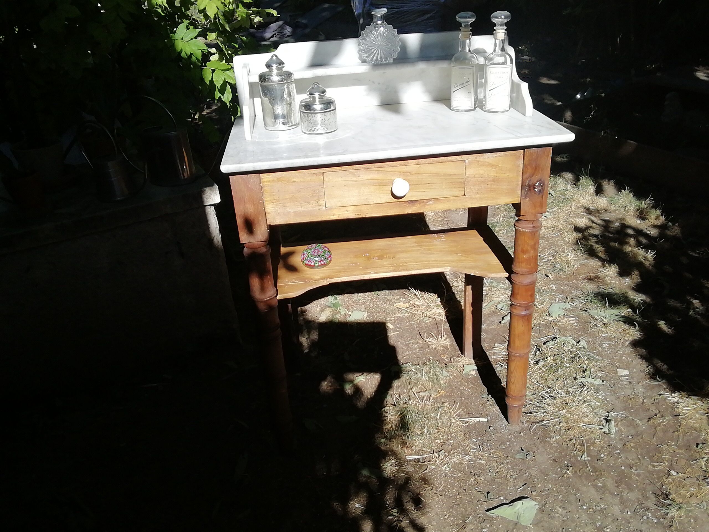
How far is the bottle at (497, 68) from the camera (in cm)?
131.8
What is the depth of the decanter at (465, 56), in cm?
134.5
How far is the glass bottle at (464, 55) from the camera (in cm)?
134.5
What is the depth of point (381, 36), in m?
1.345
